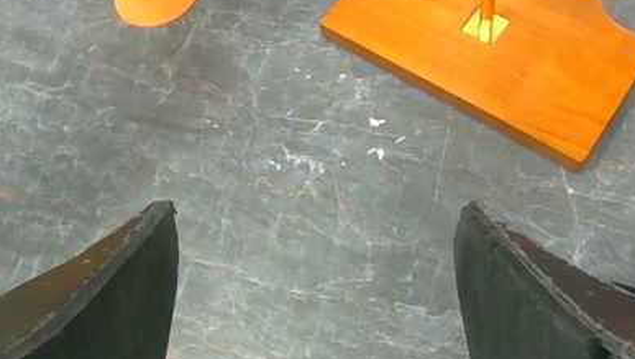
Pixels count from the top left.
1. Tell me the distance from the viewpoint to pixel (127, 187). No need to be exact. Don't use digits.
Twenty inches.
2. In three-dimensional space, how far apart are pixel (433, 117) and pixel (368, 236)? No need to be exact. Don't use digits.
Four inches.
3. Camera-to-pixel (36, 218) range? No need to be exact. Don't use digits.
Twenty-one inches.
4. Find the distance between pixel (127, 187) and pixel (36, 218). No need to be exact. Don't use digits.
Three inches.
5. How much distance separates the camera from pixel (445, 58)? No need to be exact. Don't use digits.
Nineteen inches.
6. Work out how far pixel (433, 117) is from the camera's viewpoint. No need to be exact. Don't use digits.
Twenty inches.
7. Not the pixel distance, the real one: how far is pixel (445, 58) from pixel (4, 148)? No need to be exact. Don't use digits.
Fourteen inches.
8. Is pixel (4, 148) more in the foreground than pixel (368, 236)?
No.
